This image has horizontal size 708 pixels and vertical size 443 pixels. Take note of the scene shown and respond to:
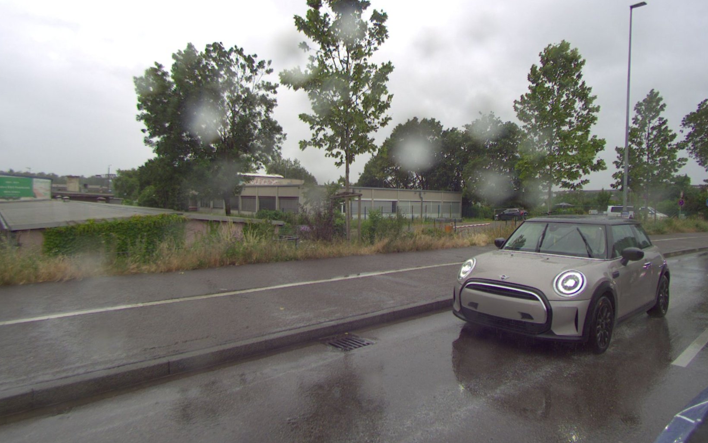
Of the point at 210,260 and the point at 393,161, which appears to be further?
the point at 393,161

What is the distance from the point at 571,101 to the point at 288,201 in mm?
33637

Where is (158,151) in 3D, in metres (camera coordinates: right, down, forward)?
(-14.97, -5.16, 32.27)

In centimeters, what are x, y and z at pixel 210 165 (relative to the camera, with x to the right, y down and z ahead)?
(-1065, -400, 3129)

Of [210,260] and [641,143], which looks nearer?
[210,260]

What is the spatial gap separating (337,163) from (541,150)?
10716 millimetres

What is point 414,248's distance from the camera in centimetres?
1237

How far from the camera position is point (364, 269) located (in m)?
8.74

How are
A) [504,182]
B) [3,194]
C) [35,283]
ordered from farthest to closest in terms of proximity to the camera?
1. [504,182]
2. [3,194]
3. [35,283]

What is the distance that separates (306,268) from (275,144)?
29.2m

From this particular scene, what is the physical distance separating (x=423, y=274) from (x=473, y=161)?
5622 cm

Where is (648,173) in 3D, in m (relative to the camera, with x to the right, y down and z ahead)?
(18.52, -2.88, 27.14)

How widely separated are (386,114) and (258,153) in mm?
29617

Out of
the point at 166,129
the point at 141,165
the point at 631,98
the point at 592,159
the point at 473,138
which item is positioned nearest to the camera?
the point at 592,159

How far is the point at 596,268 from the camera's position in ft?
15.4

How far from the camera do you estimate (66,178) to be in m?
57.5

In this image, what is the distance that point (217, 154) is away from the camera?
118 ft

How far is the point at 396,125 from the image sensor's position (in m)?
76.8

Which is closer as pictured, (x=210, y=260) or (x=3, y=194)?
(x=210, y=260)

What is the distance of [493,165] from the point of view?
62019 millimetres

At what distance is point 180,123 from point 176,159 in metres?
2.63

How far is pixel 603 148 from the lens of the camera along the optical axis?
19748mm

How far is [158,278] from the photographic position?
709 cm
